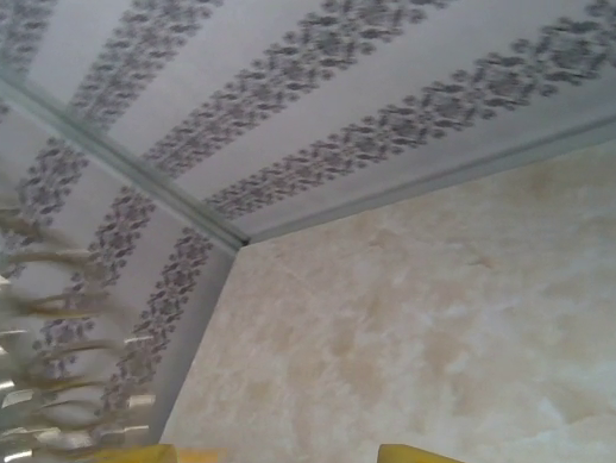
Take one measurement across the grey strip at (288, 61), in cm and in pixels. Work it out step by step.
True size ≈ 6.6 cm
Endpoints: (277, 43), (308, 92)
Size in the image = sqrt((308 - 277)^2 + (92 - 43)^2) = 58 px
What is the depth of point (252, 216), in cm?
85.9
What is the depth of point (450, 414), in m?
0.40
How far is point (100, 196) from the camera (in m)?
0.80
